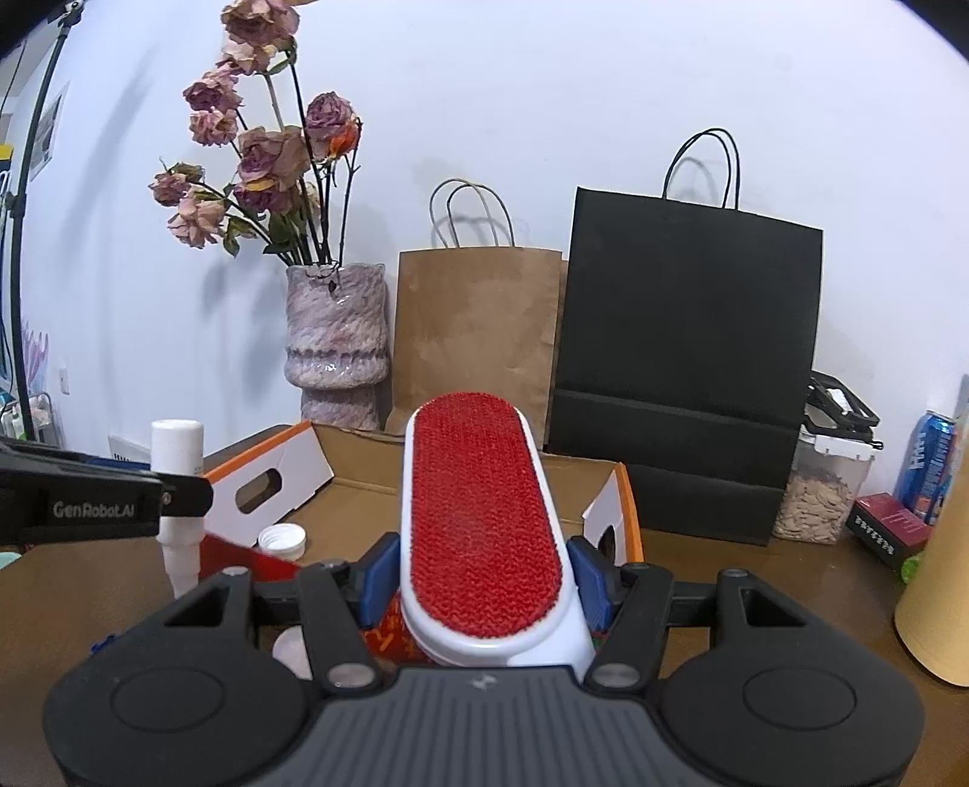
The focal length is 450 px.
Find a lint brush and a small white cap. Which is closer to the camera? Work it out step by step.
Lint brush: at (479, 521), depth ≈ 13.3 cm
Small white cap: at (282, 540), depth ≈ 33.7 cm
Comparison: 13.3 < 33.7
Closer: lint brush
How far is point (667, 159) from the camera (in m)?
0.419
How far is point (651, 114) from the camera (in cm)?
40.4
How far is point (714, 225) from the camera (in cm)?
34.5
